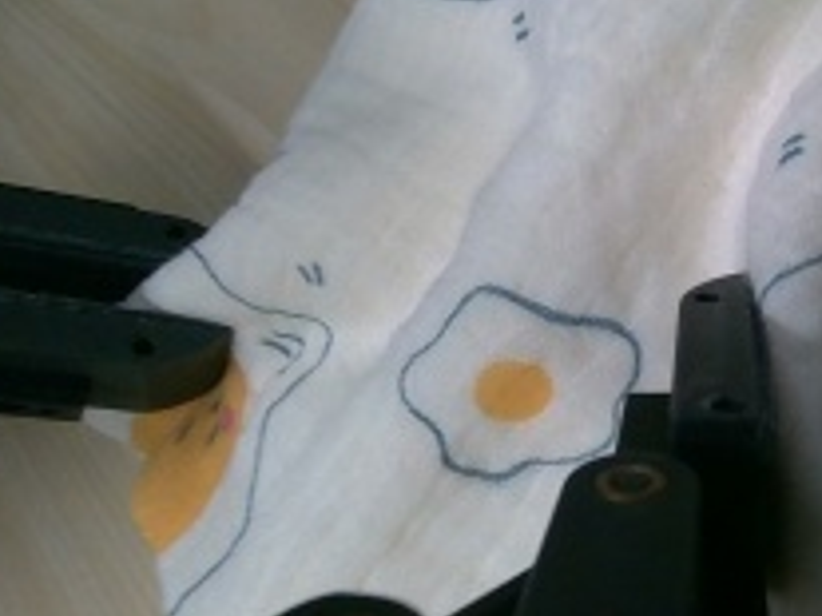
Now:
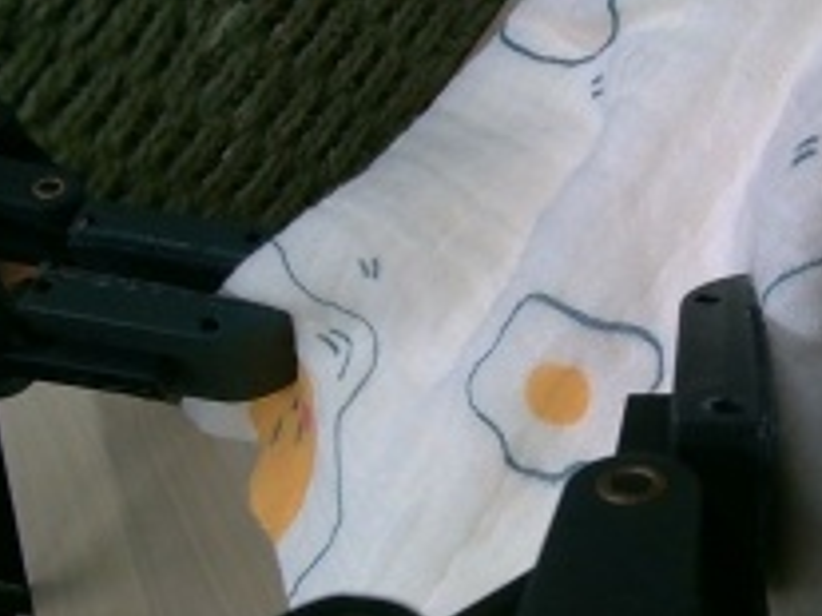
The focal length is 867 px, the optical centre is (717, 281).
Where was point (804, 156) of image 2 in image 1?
moved
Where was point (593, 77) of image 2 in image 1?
moved
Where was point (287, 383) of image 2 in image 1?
moved
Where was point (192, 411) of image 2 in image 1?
moved
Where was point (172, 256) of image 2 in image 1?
moved
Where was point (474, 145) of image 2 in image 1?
moved
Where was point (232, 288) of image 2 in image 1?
moved
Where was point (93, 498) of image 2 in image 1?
out of view
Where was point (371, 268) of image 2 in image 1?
moved
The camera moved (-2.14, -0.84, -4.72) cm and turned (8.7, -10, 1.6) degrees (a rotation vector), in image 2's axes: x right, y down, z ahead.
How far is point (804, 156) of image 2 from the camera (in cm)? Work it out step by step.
Same point in image 1: it moved, so can't triangulate
Depth by eye: about 9.5 cm
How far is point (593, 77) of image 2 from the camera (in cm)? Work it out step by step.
Same point in image 1: it moved, so can't triangulate
Depth by eye: about 14.2 cm
